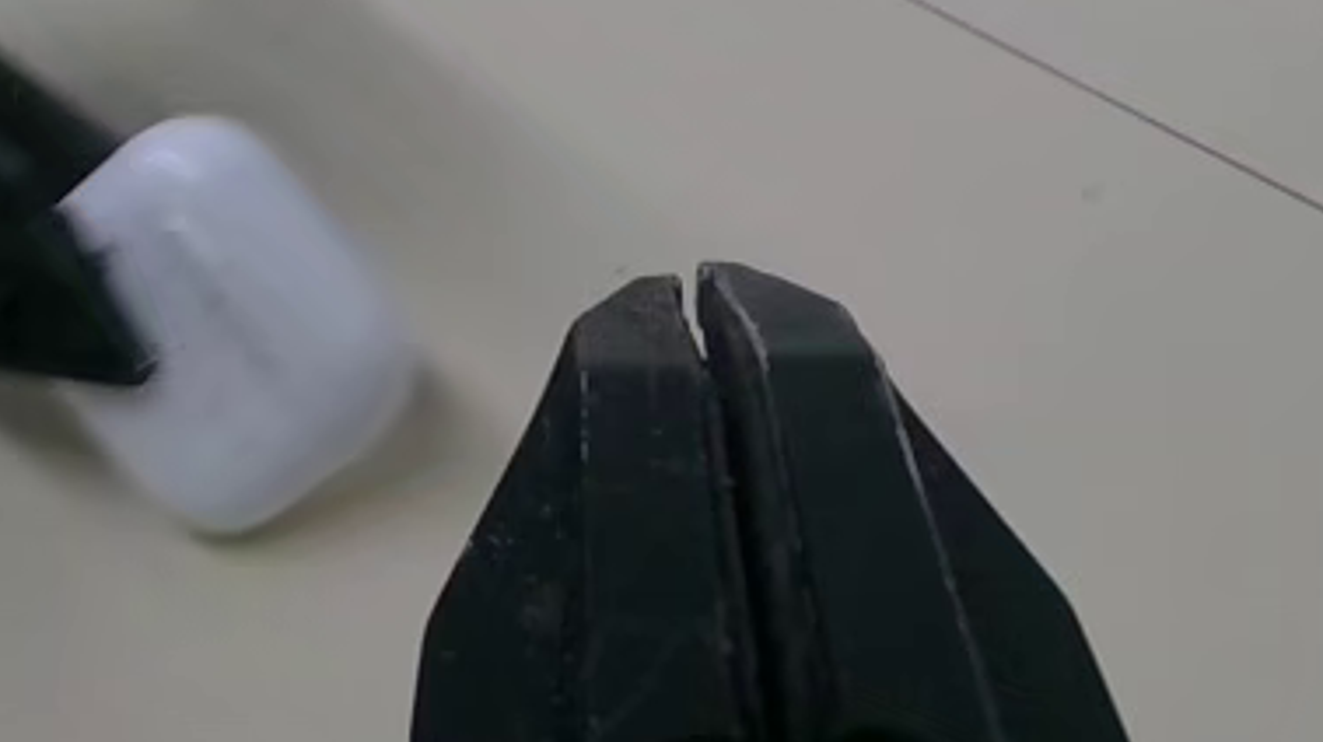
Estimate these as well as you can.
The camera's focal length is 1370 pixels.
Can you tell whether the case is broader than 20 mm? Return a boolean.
True
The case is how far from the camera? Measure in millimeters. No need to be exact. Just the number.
186
